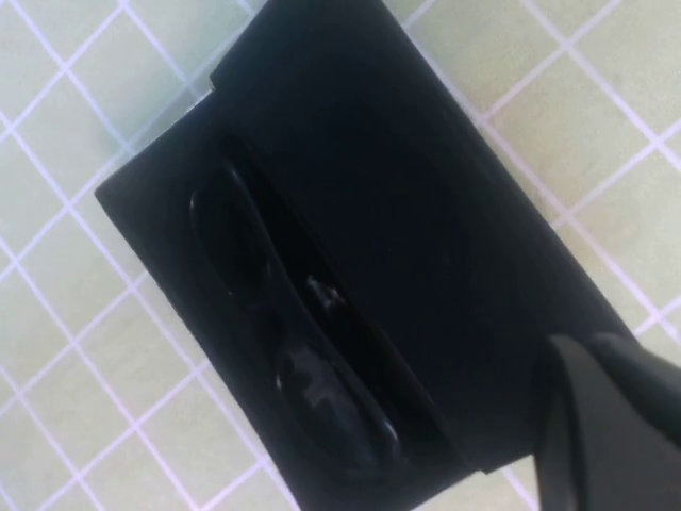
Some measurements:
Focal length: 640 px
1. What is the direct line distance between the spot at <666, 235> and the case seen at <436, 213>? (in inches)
Roughly 3.5 in in a straight line.
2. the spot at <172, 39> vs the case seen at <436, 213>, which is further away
The farther one is the spot at <172, 39>.
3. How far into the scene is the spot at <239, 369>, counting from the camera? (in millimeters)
239 mm, roughly.
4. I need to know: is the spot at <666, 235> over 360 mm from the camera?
nope
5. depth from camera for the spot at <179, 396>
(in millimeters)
284 mm.
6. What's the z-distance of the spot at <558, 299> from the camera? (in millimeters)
I'd estimate 203 mm.
